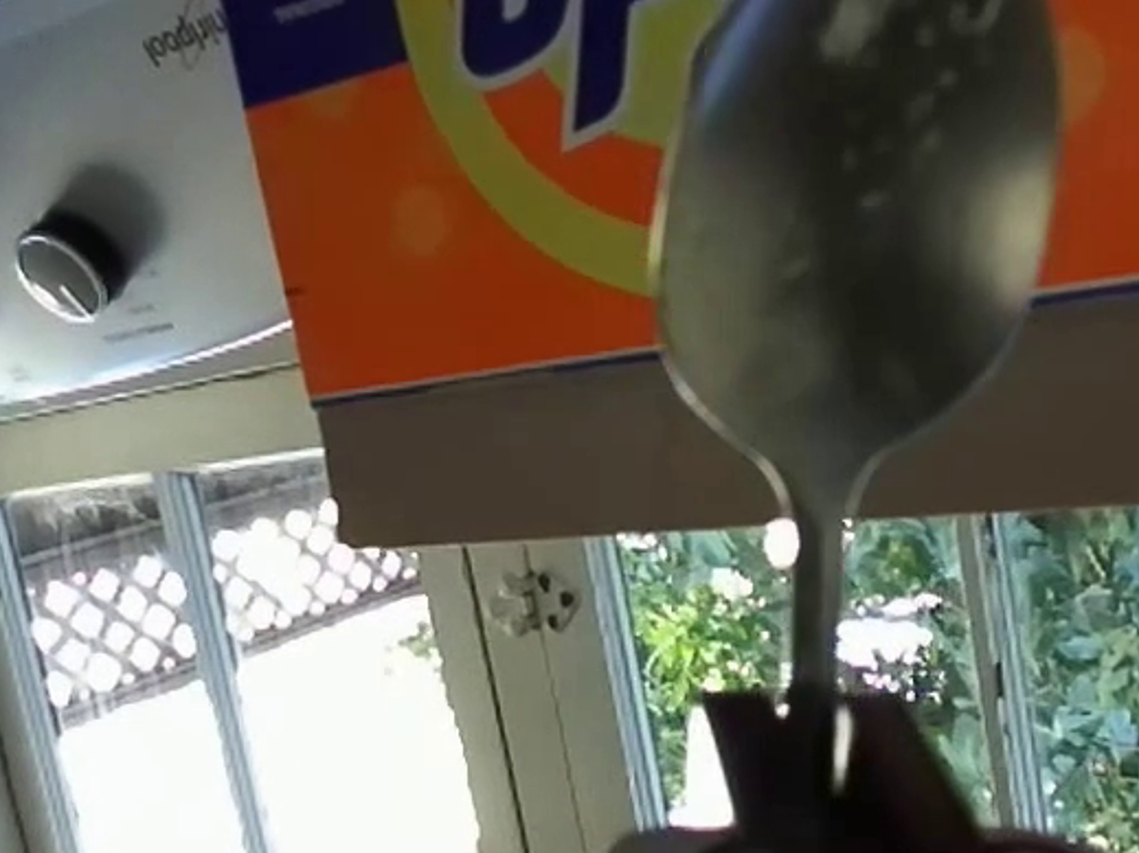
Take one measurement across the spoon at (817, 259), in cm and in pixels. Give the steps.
Actual size ≈ 3.5 cm
Opposite edges: (657, 213), (1021, 319)
Apparent size = √((1021 − 657)² + (319 − 213)²) = 379 px
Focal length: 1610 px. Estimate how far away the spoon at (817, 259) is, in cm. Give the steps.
Distance = focal length × actual size / apparent size = 1610 × 3.5 / 379 = 14.9 cm
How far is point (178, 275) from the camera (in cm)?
72.8
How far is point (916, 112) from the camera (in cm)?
13.9
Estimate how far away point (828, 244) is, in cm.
14.4
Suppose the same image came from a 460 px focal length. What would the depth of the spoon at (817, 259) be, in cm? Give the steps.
Distance = focal length × actual size / apparent size = 460 × 3.5 / 379 = 4.2 cm
